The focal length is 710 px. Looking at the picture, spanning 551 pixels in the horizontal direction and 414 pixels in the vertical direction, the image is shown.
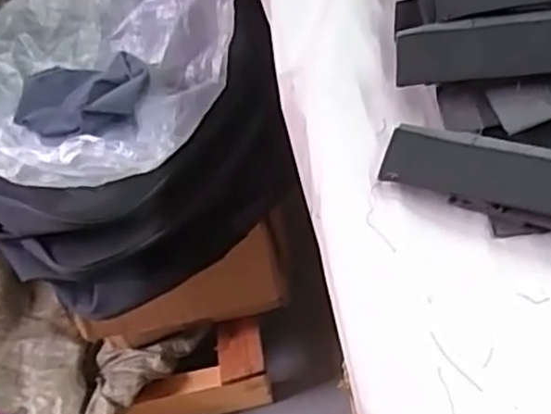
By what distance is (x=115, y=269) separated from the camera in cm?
90.4

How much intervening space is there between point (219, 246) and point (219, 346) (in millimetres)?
281

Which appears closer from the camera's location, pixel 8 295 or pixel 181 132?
pixel 181 132

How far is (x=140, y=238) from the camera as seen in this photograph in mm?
859

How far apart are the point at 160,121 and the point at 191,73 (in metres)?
0.125

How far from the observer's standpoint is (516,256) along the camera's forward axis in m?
0.412

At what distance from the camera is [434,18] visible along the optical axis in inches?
18.71

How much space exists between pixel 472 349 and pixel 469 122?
0.163 meters

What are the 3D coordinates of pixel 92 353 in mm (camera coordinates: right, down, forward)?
(-287, 230, 1170)

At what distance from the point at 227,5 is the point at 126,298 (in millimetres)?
410

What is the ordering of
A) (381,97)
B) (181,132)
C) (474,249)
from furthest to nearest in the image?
(181,132) → (381,97) → (474,249)

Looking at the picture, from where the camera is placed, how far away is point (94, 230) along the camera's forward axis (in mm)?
874

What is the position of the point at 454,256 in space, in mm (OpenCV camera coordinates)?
(107, 30, 417)

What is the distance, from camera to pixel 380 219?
1.451 feet

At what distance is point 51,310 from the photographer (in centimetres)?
123.2

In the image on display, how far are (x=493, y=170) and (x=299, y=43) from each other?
21.8 cm

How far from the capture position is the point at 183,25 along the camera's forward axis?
959mm

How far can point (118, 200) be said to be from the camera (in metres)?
0.846

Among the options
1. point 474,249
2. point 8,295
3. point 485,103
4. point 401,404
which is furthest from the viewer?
point 8,295

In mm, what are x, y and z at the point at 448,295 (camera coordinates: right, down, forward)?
(99, 51, 400)

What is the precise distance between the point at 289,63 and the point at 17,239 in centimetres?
51.9

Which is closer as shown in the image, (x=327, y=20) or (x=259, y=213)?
(x=327, y=20)

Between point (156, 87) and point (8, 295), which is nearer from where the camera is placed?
point (156, 87)
